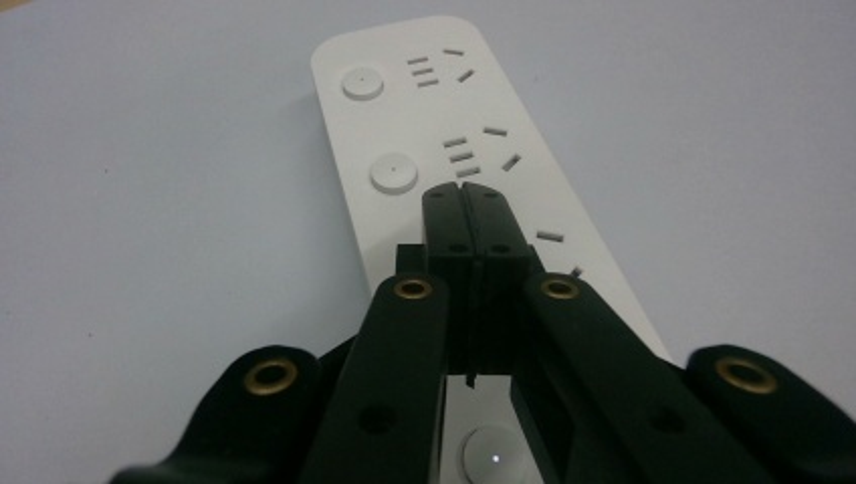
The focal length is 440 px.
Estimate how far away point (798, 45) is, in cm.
21.6
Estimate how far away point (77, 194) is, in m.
0.172
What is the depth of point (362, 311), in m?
0.147
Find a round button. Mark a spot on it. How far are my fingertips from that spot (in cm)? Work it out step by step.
Where the fingertips would meet: at (447, 223), depth ≈ 10.8 cm
Round button: at (394, 168), depth ≈ 13.9 cm
Ahead = object depth - fingertip depth = 13.9 - 10.8 = 3.1 cm
Right of the fingertips ≈ -1.5 cm
Down from the fingertips ≈ -1.9 cm
Distance = sqrt(ahead^2 + right^2 + down^2) = sqrt(3.1^2 + (-1.5)^2 + (-1.9)^2) = 3.9 cm
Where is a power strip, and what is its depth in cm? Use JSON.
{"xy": [426, 115], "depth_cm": 15.1}
